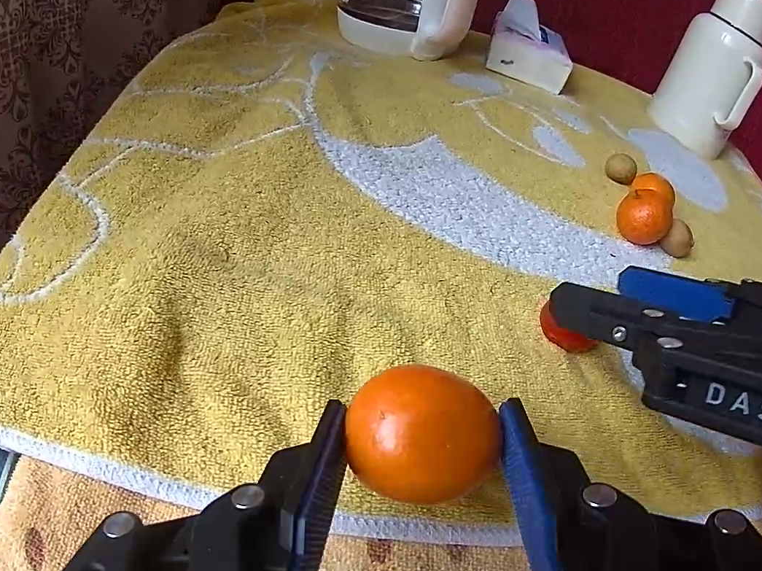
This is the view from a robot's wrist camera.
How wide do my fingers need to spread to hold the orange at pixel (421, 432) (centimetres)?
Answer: 3.8 cm
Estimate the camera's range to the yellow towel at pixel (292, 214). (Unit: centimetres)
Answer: 22.3 cm
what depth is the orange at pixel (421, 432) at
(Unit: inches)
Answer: 3.9 in
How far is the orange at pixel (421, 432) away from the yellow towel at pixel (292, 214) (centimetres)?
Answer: 15.8 cm
